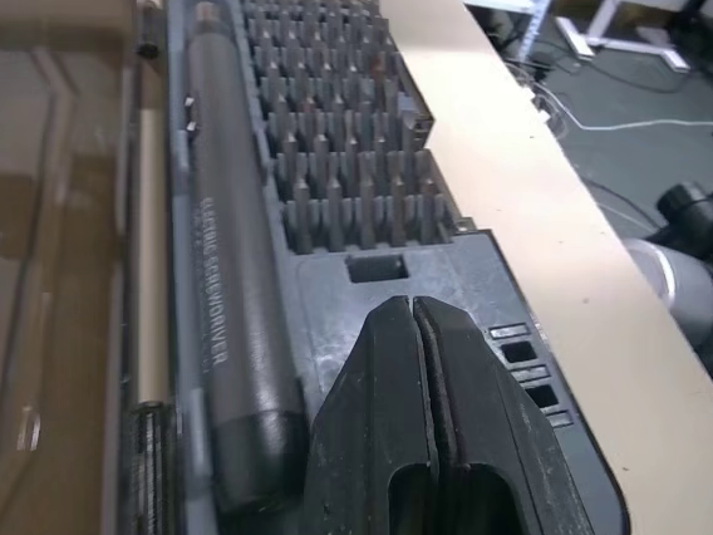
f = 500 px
Distance from camera to pixel x=227, y=457: does it exceed 7.8 inches? Reply YES or NO.
Answer:
NO
Is there a grey driver handle in view? Reply YES or NO.
Answer:
YES
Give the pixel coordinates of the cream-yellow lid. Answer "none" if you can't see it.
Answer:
none
